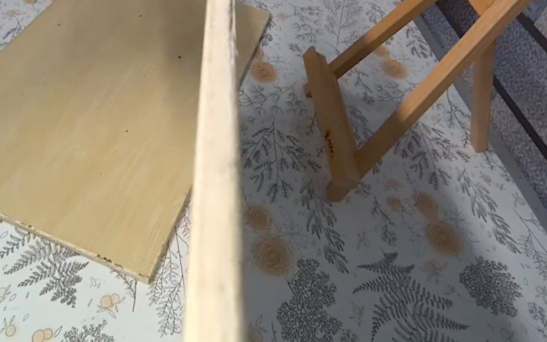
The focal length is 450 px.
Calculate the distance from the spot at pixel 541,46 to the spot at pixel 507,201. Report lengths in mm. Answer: roughly 196 mm
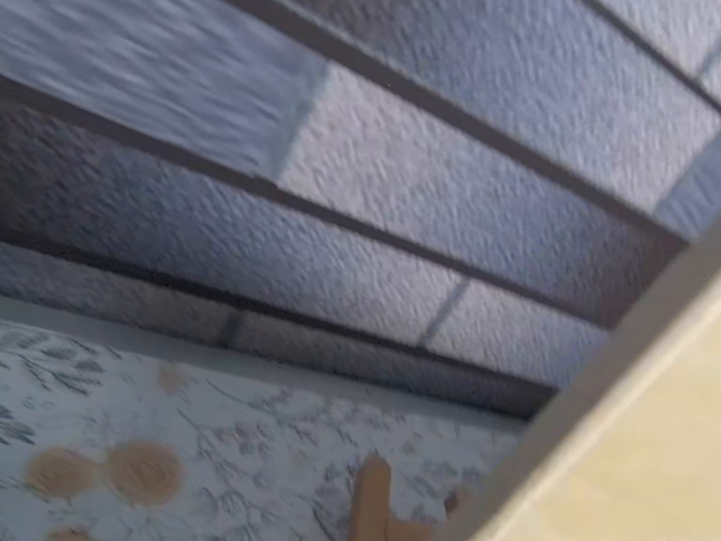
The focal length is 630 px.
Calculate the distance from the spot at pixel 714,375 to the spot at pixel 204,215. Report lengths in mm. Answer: roughly 374 mm
